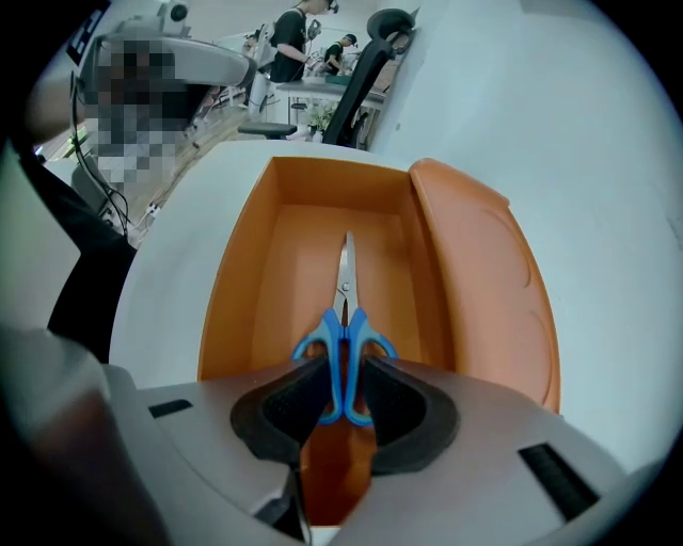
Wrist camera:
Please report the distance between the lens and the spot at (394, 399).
It's 0.072 meters away.
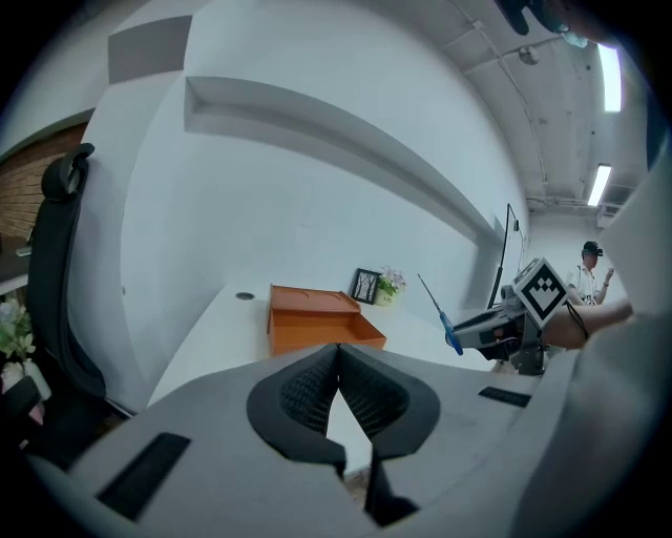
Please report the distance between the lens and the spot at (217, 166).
It's 0.499 meters away.
